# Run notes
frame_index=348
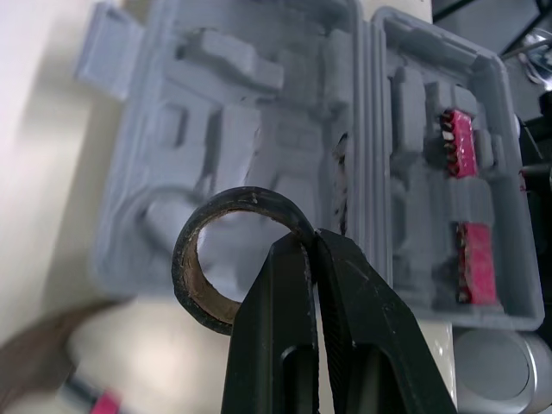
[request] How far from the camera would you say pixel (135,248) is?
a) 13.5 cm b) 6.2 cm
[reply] a)
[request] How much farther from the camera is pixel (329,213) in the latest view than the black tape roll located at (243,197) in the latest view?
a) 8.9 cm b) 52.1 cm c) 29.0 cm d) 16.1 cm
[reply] a)
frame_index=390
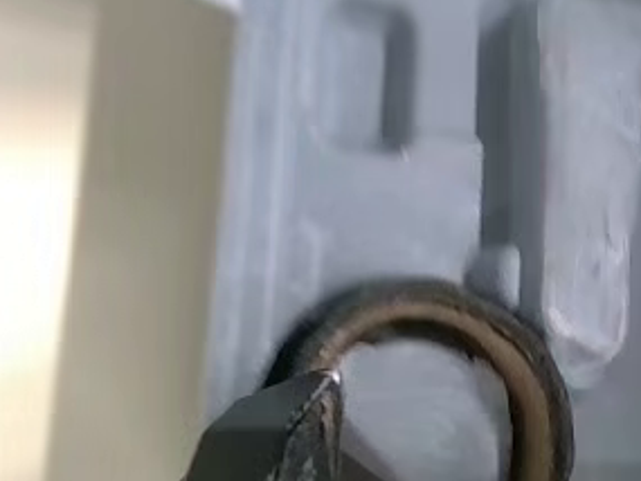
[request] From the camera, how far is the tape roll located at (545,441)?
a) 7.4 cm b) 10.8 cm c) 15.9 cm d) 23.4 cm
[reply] b)
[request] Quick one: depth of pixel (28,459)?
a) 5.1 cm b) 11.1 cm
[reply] b)
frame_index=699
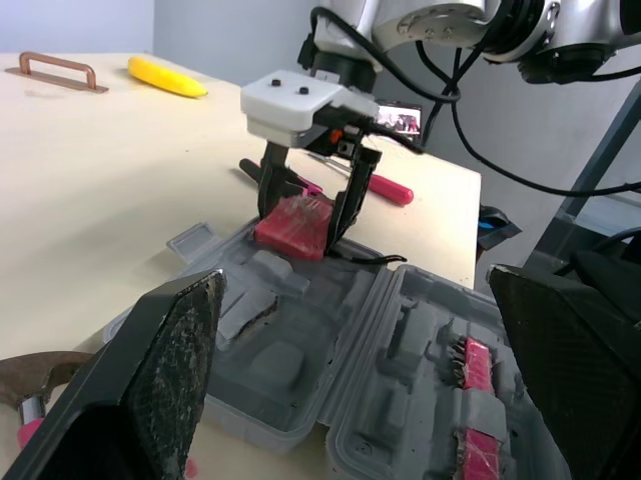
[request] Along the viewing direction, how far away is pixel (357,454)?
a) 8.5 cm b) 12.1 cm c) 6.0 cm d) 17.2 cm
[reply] d)
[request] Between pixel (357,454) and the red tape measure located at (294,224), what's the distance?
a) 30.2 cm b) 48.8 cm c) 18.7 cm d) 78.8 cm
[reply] c)
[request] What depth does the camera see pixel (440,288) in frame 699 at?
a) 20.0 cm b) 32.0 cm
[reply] b)
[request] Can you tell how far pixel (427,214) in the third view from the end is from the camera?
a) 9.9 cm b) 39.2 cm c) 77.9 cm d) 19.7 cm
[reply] d)
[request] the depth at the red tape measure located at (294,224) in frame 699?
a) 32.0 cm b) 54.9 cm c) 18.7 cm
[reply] a)
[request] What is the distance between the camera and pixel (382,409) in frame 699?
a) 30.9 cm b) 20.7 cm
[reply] b)
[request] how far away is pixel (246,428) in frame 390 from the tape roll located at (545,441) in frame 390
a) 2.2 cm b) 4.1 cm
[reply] b)
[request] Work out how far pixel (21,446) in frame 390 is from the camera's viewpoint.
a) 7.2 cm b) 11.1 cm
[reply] b)
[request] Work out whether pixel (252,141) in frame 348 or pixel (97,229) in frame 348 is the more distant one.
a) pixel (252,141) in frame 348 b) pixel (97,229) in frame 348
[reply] a)
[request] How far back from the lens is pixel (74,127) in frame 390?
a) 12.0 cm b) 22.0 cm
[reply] a)
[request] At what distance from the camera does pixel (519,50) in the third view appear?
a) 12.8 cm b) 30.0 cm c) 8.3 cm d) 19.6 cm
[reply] b)
